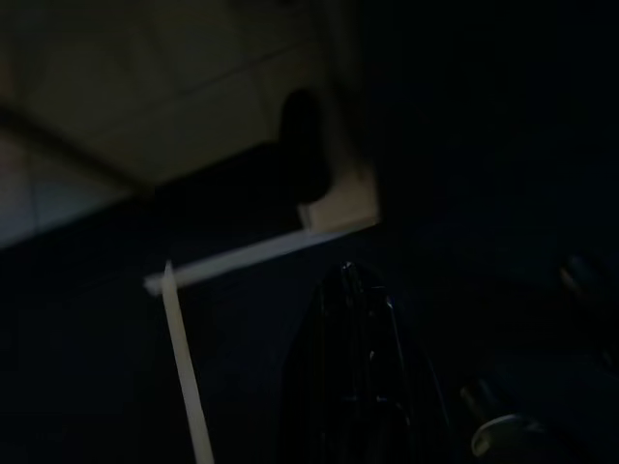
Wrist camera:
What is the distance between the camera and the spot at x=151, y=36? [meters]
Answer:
Approx. 0.828m
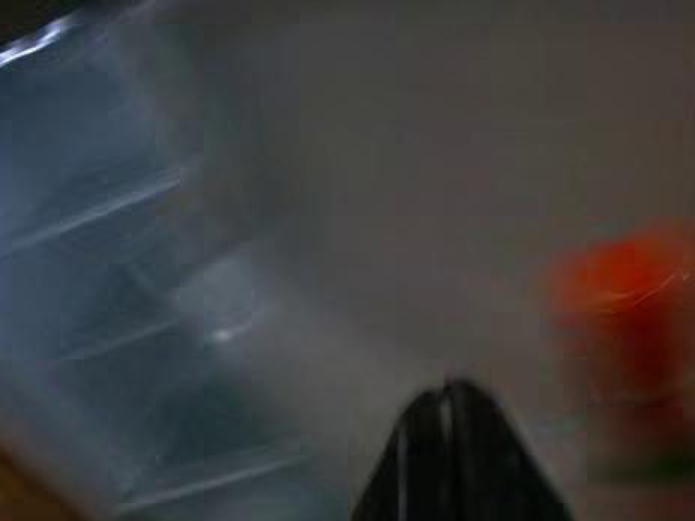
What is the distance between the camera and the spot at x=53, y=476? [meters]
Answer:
Approx. 0.903m
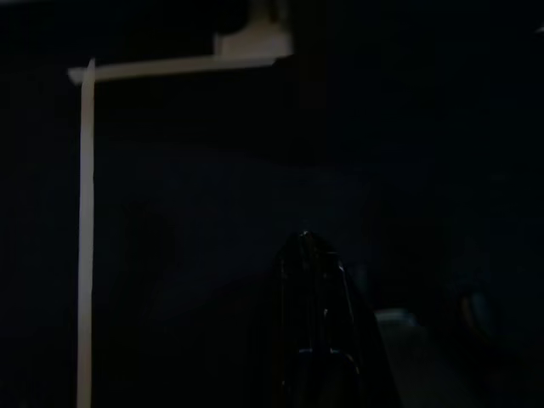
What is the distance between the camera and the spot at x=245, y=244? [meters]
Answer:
Approx. 0.631m
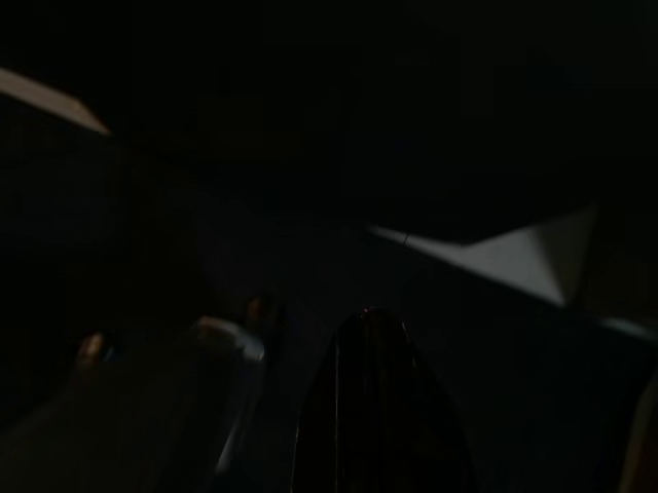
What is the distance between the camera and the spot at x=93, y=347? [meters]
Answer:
Approx. 0.554m
